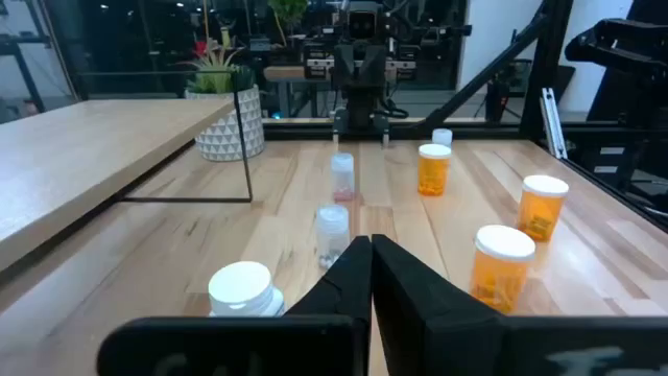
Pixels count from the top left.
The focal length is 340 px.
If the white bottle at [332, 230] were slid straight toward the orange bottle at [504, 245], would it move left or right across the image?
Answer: Right
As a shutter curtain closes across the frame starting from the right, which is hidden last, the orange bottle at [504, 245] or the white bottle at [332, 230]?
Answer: The white bottle
